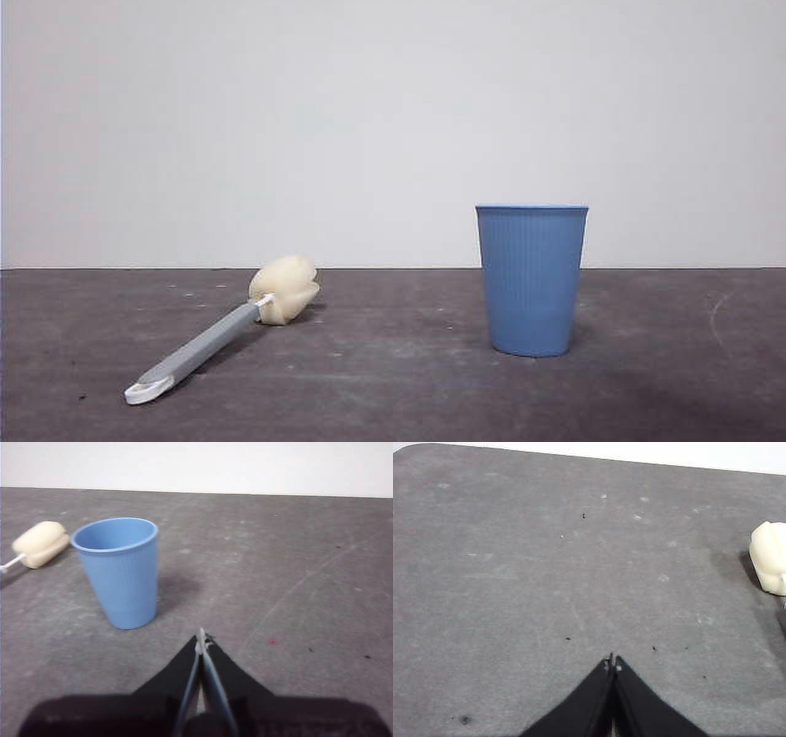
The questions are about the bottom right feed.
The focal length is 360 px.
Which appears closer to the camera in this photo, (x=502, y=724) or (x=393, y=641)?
(x=502, y=724)

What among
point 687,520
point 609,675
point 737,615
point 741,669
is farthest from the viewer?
point 687,520

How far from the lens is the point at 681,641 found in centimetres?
30.2

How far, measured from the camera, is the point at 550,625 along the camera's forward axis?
0.309 metres

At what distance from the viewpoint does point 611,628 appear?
310 millimetres

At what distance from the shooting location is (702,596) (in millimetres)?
359

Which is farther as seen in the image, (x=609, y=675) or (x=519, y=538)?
(x=519, y=538)

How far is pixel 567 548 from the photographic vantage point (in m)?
0.420

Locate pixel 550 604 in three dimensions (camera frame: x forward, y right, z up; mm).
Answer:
(331, -35, -14)

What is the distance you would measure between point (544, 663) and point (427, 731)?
86mm

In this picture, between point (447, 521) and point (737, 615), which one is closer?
point (737, 615)

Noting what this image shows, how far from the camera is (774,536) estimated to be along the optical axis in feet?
1.209

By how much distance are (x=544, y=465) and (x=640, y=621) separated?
43.0 centimetres

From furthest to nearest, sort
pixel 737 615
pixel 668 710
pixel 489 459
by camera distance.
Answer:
pixel 489 459
pixel 737 615
pixel 668 710

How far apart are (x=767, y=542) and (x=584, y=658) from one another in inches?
9.24

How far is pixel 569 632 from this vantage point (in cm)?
30.3

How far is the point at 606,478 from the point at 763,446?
0.323 metres

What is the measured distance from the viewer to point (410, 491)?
0.513 meters

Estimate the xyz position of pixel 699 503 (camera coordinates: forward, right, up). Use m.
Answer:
(0.562, 0.174, 0.136)

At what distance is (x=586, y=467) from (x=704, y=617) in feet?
1.412

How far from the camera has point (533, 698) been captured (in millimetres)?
248

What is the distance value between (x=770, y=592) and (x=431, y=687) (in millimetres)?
327

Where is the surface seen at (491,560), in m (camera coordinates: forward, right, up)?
(0.385, -0.102, 0.030)
